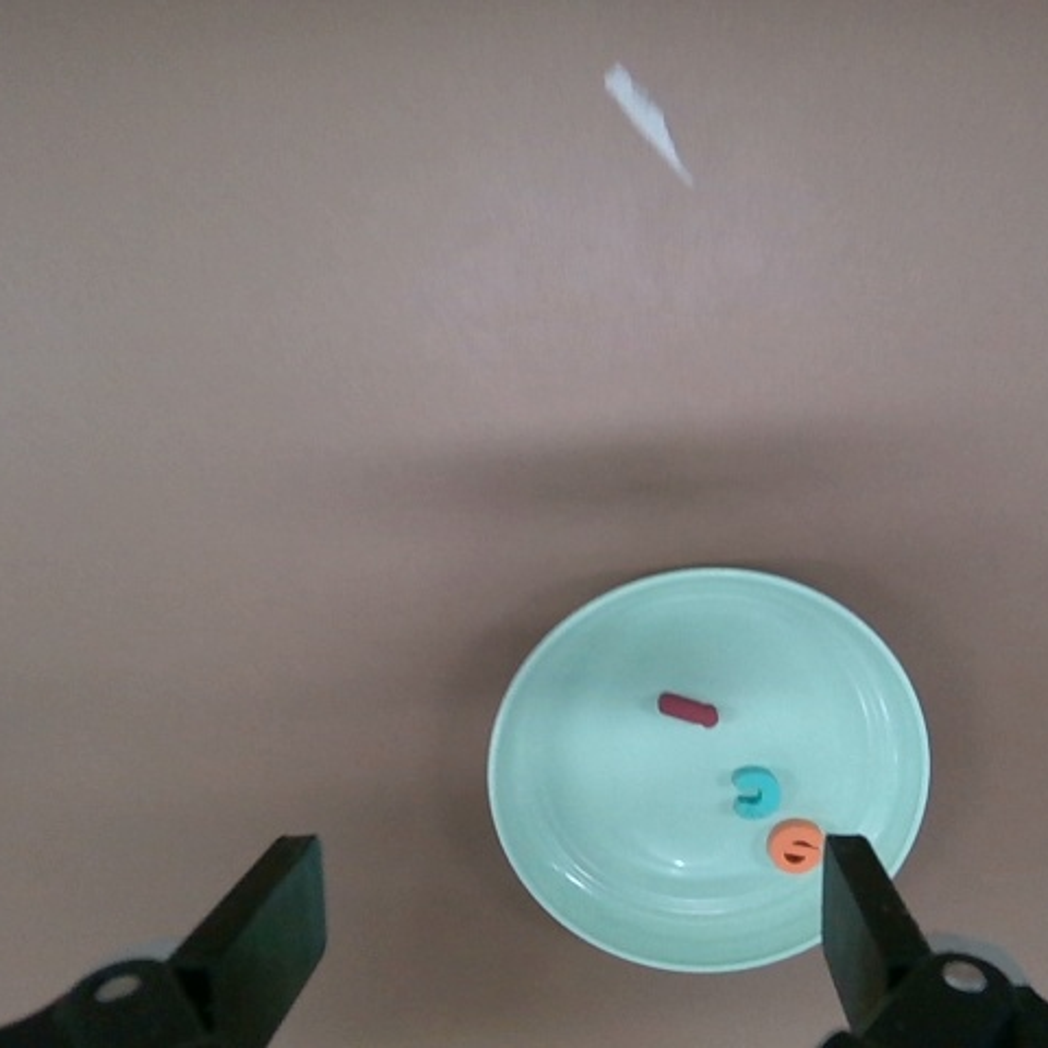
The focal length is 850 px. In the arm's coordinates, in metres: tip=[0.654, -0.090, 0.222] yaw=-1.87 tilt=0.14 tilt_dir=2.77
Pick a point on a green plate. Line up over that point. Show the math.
Green plate: at (581, 721)
Where the gripper would land: (610, 558)
Gap right in the image ≈ -0.016 m
Gap up in the image ≈ -0.075 m
Image right, in the arm's axes = (cos(yaw), sin(yaw)) = (cos(-1.87), sin(-1.87)) = (-0.295, -0.956)
Image up, in the arm's axes = (-sin(yaw), cos(yaw)) = (0.956, -0.295)
Move = gap right * image right + gap up * image up = -0.016 * (-0.295, -0.956) + (-0.075) * (0.956, -0.295) = (-0.067, 0.037) m
Target = tip + move = (0.654, -0.090) + (-0.067, 0.037) = (0.587, -0.053) m
Length of the move = sqrt((-0.067)^2 + 0.037^2) = 0.077 m
Lined up to begin with (within 0.02 m)? 0.077 >= 0.02, so no
